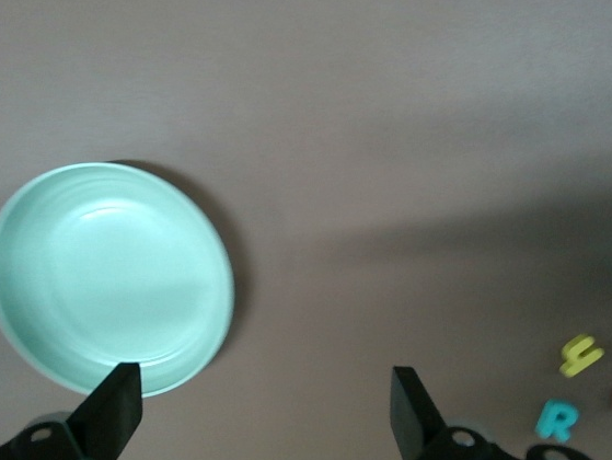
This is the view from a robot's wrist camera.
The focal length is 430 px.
Q: For the log: distance between the surface at column 270, row 330 and the surface at column 162, row 75? Tell me briefly.
A: Close to 22.6 cm.
Q: camera to the surface at column 447, row 393 distance pls
Tell me briefly.
A: 38.1 cm, roughly.
Q: Looking at this photo, what's the depth of the surface at column 390, row 306? Answer in a sentence.
A: The surface at column 390, row 306 sits about 36.2 cm away.
Q: Kindly provide the distance between the surface at column 447, row 393 and the surface at column 390, row 306. Tell me briefly.
A: Straight line: 9.9 cm.
